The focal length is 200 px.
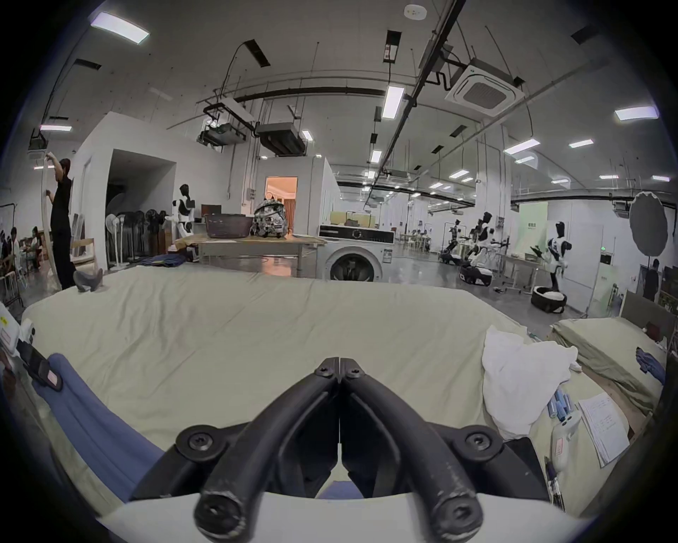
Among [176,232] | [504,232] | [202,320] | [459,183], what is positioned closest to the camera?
[202,320]

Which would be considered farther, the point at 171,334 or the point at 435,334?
the point at 435,334

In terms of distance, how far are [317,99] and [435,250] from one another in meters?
6.770

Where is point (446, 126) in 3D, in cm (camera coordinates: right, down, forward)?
(401.6, -538.3, 548.3)

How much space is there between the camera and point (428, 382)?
342 mm

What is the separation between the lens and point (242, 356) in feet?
1.243

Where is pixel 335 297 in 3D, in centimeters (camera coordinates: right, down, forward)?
(-1.4, 10.2, 77.4)

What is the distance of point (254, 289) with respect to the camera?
0.776 metres

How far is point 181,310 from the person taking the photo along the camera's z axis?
0.504 meters

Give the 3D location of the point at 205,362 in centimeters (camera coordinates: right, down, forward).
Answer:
(-28.1, 19.1, 33.4)

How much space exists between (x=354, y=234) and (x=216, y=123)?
5646 mm

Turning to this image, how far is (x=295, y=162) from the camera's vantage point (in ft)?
19.545

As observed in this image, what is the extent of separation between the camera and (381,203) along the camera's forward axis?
7.415 meters

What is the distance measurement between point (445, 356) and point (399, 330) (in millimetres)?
158

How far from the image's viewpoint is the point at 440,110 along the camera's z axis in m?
4.544

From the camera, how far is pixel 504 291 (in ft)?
10.432

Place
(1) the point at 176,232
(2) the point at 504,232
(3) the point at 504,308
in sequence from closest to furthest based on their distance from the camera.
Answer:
(3) the point at 504,308 → (1) the point at 176,232 → (2) the point at 504,232

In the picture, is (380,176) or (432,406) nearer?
(432,406)

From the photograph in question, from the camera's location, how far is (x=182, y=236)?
122.69 inches

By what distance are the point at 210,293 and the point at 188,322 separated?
23.9cm

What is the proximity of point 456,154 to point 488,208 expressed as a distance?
2922 millimetres

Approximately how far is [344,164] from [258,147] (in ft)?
11.861

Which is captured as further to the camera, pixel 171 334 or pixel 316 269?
pixel 316 269
